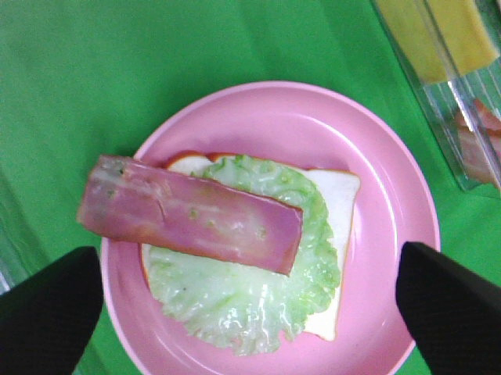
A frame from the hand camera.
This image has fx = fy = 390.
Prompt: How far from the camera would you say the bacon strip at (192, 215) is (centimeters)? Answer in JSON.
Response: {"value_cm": 21.9}

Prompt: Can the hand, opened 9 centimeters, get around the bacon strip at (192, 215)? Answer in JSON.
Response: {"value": true}

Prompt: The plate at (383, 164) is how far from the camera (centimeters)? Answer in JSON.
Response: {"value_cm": 26.1}

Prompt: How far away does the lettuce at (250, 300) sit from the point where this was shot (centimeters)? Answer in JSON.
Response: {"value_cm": 23.2}

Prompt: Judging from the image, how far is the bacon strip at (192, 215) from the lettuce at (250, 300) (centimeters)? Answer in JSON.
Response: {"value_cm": 6.4}

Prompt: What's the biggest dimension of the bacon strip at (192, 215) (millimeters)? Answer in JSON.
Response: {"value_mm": 124}

